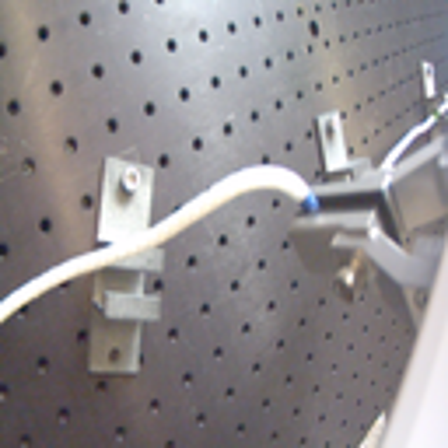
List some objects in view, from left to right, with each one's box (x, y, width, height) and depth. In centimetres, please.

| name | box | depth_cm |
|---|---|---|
| metal bracket | [88, 158, 76, 216] | 16.7 |
| metal screw | [122, 164, 18, 32] | 19.4 |
| metal bracket | [315, 112, 56, 66] | 29.1 |

